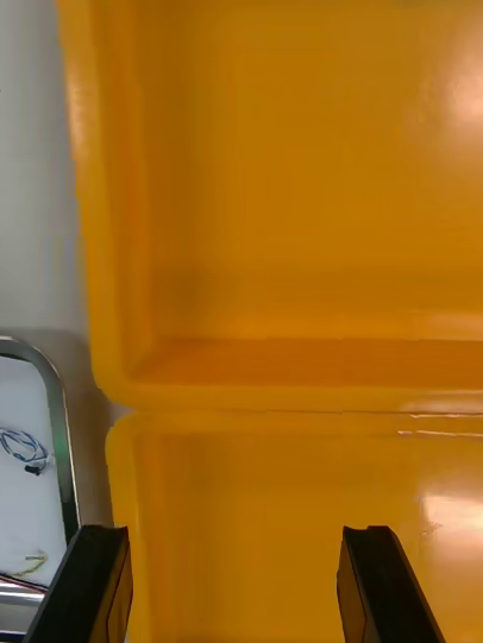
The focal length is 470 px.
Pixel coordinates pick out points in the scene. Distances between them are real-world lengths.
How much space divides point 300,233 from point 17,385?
0.734 feet

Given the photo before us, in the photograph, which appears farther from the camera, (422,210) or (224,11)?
(422,210)

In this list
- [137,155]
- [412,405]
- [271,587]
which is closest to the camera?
[412,405]

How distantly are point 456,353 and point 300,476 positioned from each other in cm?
14.0

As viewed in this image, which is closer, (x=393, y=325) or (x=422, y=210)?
(x=422, y=210)

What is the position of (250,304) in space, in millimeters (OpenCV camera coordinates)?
(6, -11, 312)

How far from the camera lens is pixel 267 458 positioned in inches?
13.56

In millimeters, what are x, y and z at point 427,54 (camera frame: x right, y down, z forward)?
(107, -153, 264)

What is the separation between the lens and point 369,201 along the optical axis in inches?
11.39

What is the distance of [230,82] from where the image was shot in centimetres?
27.4

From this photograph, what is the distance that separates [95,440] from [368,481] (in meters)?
0.203

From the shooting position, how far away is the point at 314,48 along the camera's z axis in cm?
26.6

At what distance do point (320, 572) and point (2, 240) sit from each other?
0.340m

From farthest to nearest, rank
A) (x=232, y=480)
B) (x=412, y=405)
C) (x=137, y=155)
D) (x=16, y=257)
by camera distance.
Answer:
(x=232, y=480) → (x=16, y=257) → (x=137, y=155) → (x=412, y=405)

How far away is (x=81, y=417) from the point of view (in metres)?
0.343

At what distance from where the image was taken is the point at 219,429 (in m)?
0.268

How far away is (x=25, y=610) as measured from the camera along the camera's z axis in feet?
1.255

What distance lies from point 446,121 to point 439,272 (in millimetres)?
91

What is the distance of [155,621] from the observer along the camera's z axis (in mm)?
328

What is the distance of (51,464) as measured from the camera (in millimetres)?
350

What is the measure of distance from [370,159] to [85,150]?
0.165 m

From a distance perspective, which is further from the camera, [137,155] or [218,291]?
[218,291]

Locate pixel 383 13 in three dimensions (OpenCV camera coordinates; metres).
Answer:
(0.080, -0.174, 0.259)
